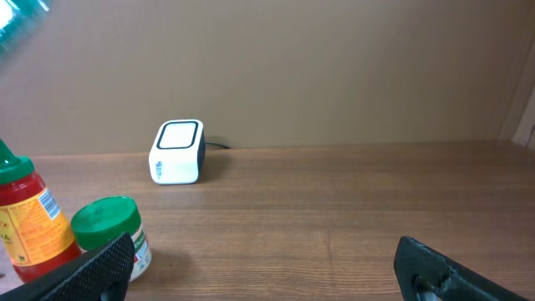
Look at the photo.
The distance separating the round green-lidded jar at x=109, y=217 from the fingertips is 25.9cm.
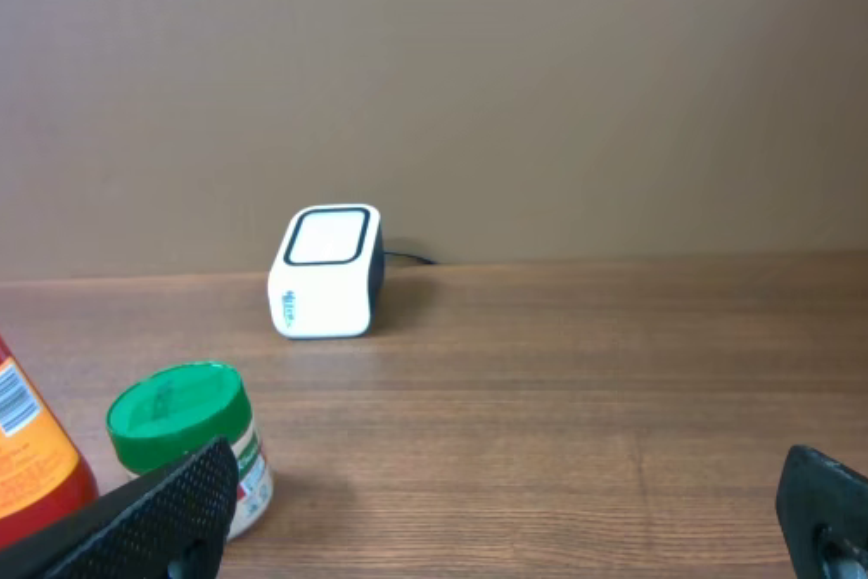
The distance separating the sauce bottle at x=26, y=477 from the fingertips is 30.6cm.
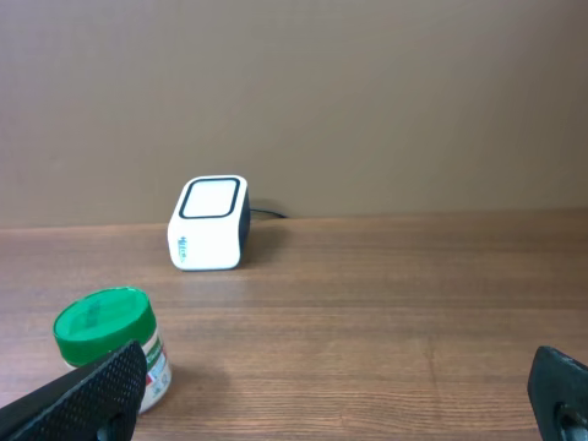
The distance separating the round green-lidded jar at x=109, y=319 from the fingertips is 25.9cm.
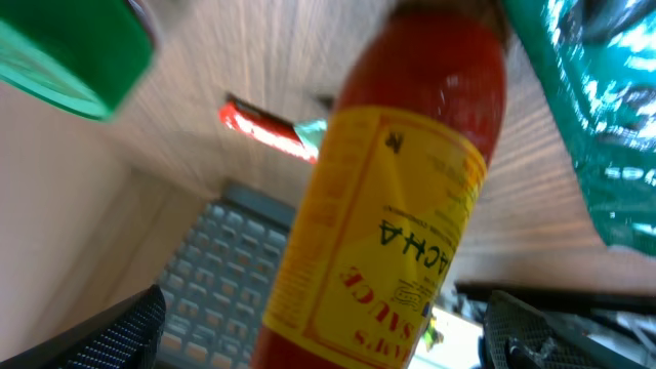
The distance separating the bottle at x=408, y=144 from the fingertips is 5.2cm.
